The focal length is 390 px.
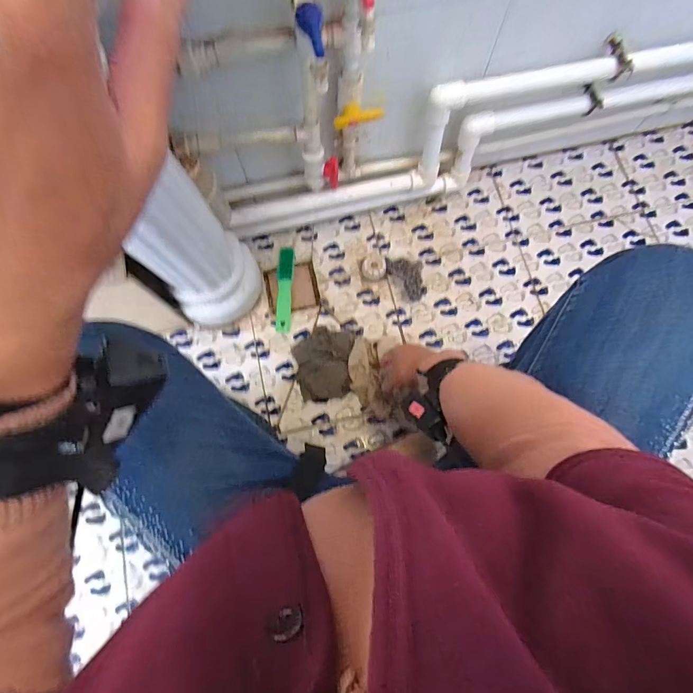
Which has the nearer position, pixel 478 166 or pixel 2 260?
pixel 2 260

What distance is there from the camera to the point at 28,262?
0.408 ft

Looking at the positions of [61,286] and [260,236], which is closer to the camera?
[61,286]

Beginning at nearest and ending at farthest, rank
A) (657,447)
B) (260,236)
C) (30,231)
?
(30,231) → (657,447) → (260,236)

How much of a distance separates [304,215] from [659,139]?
0.857 m

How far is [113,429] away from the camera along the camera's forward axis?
0.206m

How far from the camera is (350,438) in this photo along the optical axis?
77.3 centimetres

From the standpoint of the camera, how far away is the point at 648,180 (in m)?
0.915

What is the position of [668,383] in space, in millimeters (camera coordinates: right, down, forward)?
(279, 32, 342)

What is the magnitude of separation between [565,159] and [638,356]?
2.557 ft

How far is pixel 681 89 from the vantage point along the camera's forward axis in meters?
0.824

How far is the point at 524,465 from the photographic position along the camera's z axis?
0.976 ft

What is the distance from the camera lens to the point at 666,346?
0.338 metres

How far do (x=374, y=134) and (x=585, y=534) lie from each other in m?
0.768

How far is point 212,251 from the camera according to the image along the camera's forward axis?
64.8cm

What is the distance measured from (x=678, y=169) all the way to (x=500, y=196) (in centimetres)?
42.9

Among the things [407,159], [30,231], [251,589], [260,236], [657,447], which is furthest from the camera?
[260,236]

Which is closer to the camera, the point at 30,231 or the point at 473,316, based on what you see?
the point at 30,231

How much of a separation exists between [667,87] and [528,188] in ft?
1.033

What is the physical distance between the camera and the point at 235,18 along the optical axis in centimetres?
52.8

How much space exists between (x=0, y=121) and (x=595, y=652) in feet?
0.753

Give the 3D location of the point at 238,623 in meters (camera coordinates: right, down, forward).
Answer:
(-0.050, 0.129, 0.183)

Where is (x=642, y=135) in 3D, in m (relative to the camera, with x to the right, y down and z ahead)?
(0.698, -0.499, 0.931)
